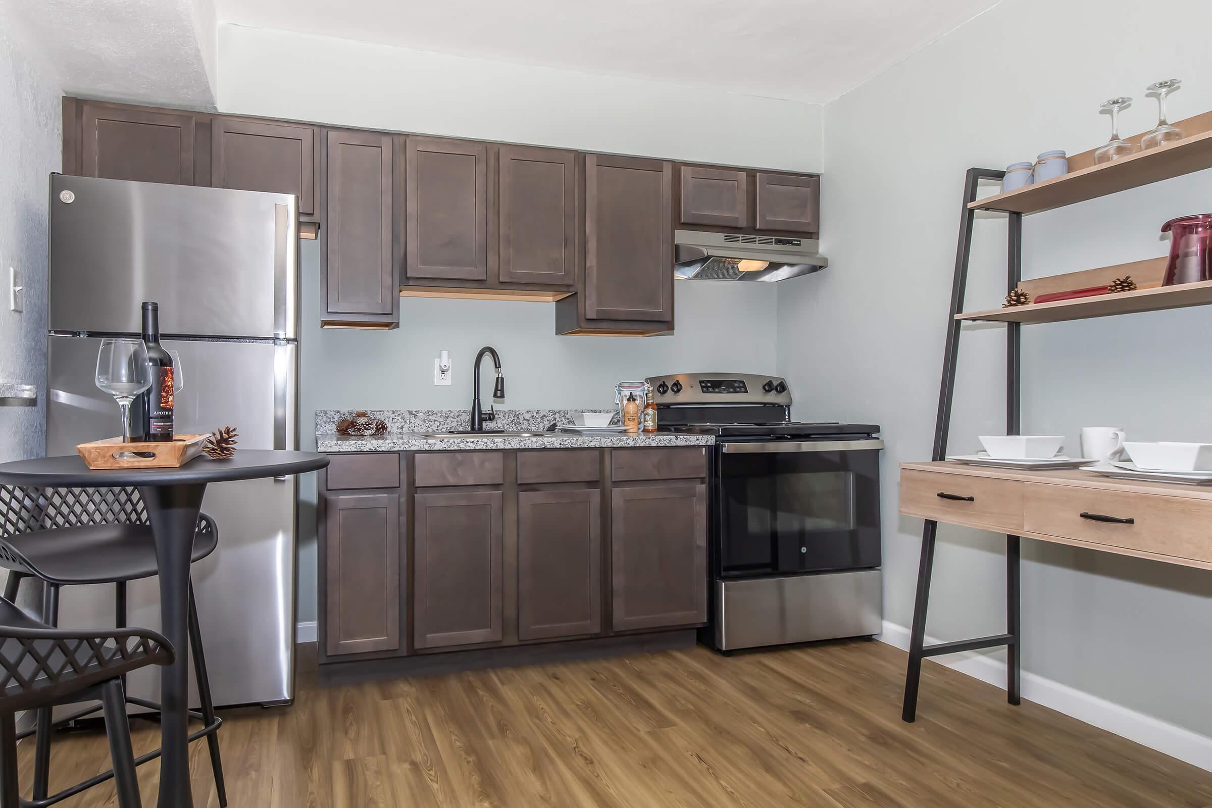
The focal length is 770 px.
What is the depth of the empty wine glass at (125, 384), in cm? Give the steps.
Opposite edges: (125, 338), (125, 442)
Physical size ≈ 20.4 cm
Size in pixels = 442 − 338 = 104 px
Distance = focal length × physical size / size in pixels = 770 × 20.4 / 104 = 151.0 cm
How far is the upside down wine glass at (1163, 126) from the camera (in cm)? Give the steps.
Opposite edges: (1159, 81), (1161, 145)
Physical size ≈ 16.3 cm
Size in pixels = √((1161 − 1159)² + (145 − 81)²) = 64 px
Distance = focal length × physical size / size in pixels = 770 × 16.3 / 64 = 196.1 cm
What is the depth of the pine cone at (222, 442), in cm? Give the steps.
Opposite edges: (205, 442), (236, 442)
Physical size ≈ 6.6 cm
Size in pixels = 236 − 205 = 31 px
Distance = focal length × physical size / size in pixels = 770 × 6.6 / 31 = 163.9 cm
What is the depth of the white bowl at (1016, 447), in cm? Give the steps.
Opposite edges: (979, 440), (1063, 440)
Physical size ≈ 23.8 cm
Size in pixels = 1063 − 979 = 84 px
Distance = focal length × physical size / size in pixels = 770 × 23.8 / 84 = 218.2 cm
